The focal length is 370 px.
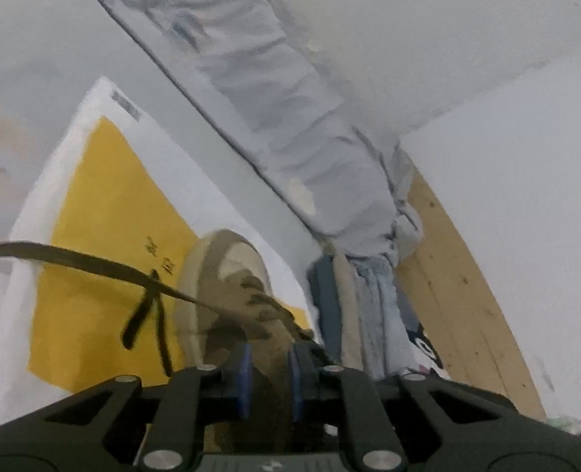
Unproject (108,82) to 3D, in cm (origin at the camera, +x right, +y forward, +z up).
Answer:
(-14.9, 26.5, 13.0)

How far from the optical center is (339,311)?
58.4 centimetres

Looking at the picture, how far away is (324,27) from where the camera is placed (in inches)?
49.63

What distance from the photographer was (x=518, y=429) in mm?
60

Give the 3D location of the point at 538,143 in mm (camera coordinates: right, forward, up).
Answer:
(1101, 1353, 426)

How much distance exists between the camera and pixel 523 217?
1.248 meters

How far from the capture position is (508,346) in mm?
1022

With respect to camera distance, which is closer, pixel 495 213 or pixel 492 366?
pixel 492 366

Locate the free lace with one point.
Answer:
(2,254)

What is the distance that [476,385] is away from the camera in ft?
3.292

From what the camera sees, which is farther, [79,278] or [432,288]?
[432,288]

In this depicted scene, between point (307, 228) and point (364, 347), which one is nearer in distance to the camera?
point (364, 347)

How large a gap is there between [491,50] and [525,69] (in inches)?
11.49

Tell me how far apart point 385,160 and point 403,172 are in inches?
4.35

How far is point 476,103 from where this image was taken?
1615 millimetres

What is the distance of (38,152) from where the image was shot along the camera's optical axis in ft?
0.627

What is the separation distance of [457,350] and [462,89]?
123.0 centimetres

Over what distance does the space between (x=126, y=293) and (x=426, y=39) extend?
1.616 meters
